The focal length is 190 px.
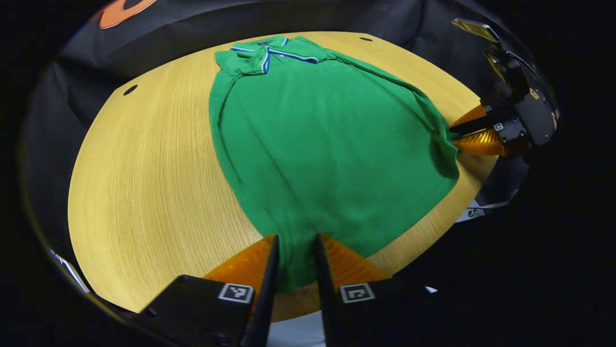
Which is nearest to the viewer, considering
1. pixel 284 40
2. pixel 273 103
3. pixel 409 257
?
pixel 409 257

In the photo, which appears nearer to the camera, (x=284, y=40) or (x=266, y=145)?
(x=266, y=145)

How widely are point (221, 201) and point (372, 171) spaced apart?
13.9cm

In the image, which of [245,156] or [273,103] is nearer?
[245,156]

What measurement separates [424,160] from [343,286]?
173mm

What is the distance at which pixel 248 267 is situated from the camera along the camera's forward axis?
88mm

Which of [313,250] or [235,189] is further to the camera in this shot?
[235,189]

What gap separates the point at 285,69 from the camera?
261 millimetres

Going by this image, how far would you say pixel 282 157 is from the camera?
16.7 cm

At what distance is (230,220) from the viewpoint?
133 millimetres

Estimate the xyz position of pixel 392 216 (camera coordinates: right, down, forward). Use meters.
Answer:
(0.073, 0.042, 0.142)

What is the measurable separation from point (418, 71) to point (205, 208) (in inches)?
20.23

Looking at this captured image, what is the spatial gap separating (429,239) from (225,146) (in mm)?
225

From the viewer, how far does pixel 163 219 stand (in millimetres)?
125

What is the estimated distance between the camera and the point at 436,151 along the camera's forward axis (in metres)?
0.180

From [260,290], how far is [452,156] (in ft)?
0.761

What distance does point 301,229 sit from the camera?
13.4 centimetres

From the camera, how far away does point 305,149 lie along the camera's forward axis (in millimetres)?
172

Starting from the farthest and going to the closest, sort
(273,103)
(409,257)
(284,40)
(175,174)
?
(284,40) > (273,103) > (175,174) > (409,257)

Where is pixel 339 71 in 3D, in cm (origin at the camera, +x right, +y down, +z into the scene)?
(5.6, -19.6, 26.4)

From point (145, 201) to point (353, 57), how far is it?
0.465 m

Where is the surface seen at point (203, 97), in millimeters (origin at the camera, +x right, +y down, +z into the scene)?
(-157, -128, 220)

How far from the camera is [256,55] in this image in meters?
0.289
